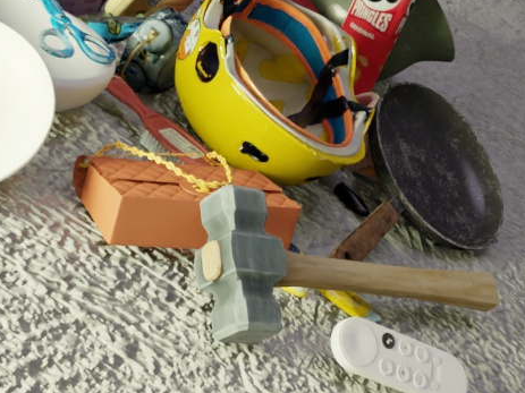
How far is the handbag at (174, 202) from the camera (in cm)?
91.1
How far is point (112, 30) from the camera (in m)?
1.138
